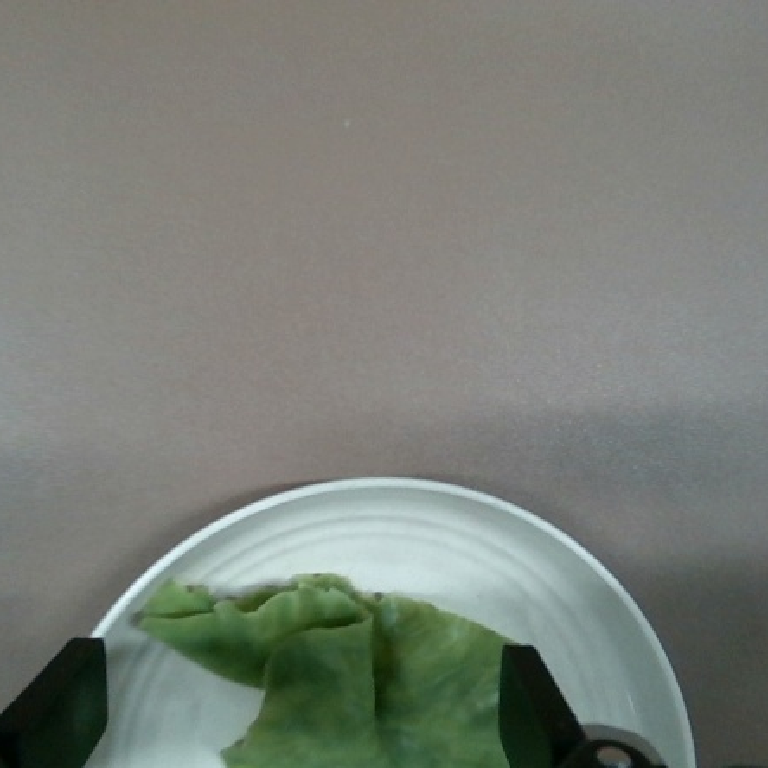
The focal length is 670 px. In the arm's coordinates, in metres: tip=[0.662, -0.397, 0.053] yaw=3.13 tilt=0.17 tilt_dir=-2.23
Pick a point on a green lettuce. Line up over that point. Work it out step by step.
Green lettuce: at (358, 710)
Going straight down, the gripper lands at: (299, 636)
Error right in the picture ≈ 0.017 m
Error up in the picture ≈ -0.024 m
Picture right, in the arm's axes = (cos(yaw), sin(yaw)) = (cos(3.13), sin(3.13)) = (-1.000, 0.012)
Picture up, in the arm's axes = (-sin(yaw), cos(yaw)) = (-0.012, -1.000)
Move = error right * picture right + error up * picture up = 0.017 * (-1.000, 0.012) + (-0.024) * (-0.012, -1.000) = (-0.017, 0.024) m
New position = tip + move = (0.662, -0.397) + (-0.017, 0.024) = (0.645, -0.373) m
Length of the move = sqrt((-0.017)^2 + 0.024^2) = 0.029 m
Lined up already (within 0.02 m)? 0.029 >= 0.02, so no
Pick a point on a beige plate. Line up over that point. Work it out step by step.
Beige plate: at (393, 519)
Going straight down, the gripper lands at: (299, 636)
Error right in the picture ≈ 0.030 m
Error up in the picture ≈ 0.033 m
Picture right, in the arm's axes = (cos(yaw), sin(yaw)) = (cos(3.13), sin(3.13)) = (-1.000, 0.012)
Picture up, in the arm's axes = (-sin(yaw), cos(yaw)) = (-0.012, -1.000)
Move = error right * picture right + error up * picture up = 0.030 * (-1.000, 0.012) + 0.033 * (-0.012, -1.000) = (-0.030, -0.033) m
New position = tip + move = (0.662, -0.397) + (-0.030, -0.033) = (0.632, -0.430) m
Length of the move = sqrt((-0.030)^2 + (-0.033)^2) = 0.045 m
Lined up already (within 0.02 m)? 0.045 >= 0.02, so no
